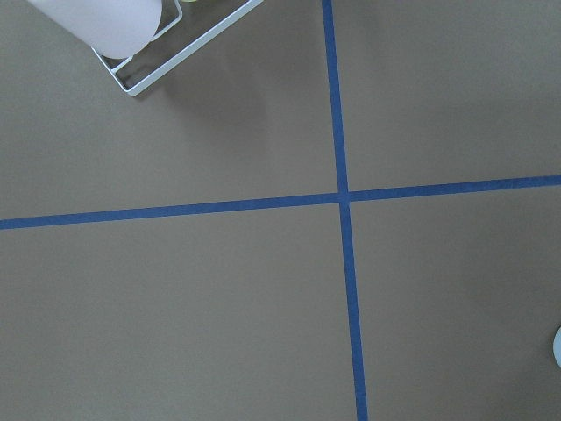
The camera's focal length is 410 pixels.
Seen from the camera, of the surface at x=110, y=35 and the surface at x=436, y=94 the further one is the surface at x=436, y=94.
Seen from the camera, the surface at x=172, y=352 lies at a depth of 402 millimetres.
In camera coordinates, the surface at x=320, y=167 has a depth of 401 millimetres.
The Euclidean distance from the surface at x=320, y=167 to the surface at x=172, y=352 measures 233 millimetres.
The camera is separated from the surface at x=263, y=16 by 413 millimetres.
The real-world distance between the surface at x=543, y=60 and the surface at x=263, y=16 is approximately 278 millimetres.
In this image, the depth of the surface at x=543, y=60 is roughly 392 millimetres.
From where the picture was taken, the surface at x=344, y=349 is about 391 millimetres away.
